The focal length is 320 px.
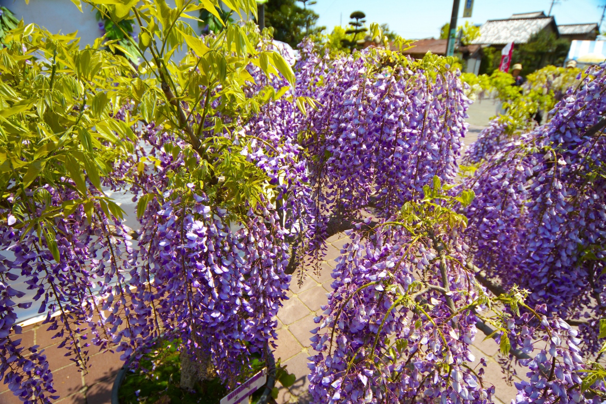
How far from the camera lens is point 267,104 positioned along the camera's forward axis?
94.5 inches

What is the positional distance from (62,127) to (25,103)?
0.13m

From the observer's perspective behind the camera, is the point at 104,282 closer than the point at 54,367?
Yes

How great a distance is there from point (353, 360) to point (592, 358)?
3.32 metres

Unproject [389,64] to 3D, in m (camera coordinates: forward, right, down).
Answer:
(2.10, 0.57, -0.91)

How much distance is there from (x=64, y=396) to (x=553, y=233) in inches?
171

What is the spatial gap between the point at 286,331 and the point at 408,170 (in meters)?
2.58

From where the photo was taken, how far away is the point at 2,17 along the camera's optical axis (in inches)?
171

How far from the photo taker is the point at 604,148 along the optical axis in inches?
86.3

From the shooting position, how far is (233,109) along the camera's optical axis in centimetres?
191

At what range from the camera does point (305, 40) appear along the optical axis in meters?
3.57

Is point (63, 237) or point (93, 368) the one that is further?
point (93, 368)

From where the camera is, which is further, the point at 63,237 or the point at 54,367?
the point at 54,367

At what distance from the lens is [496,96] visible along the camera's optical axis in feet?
35.4

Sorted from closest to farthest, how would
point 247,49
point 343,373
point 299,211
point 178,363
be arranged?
point 247,49, point 343,373, point 299,211, point 178,363

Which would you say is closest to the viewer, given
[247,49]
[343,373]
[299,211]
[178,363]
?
[247,49]

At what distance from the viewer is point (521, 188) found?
2184 mm

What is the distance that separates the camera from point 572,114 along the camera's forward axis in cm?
226

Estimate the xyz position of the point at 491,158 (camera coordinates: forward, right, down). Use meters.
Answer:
(2.79, 1.67, -0.38)

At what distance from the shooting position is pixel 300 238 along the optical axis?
2176 millimetres

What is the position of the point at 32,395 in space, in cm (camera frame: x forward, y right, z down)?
(167, -143, 103)

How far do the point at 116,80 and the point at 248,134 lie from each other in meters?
0.86

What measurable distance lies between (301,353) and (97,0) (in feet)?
11.3
